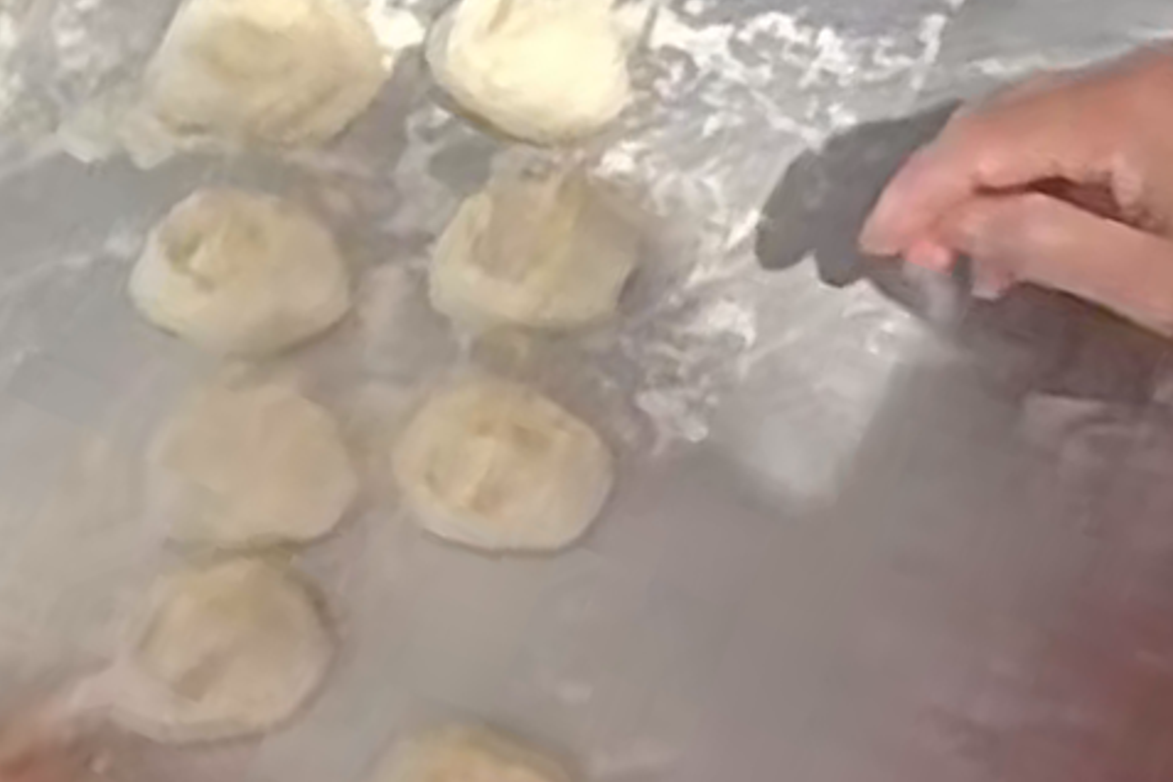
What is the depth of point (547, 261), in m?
0.506
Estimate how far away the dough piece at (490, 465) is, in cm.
51.3
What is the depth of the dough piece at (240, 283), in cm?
52.5
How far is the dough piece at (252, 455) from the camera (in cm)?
51.3
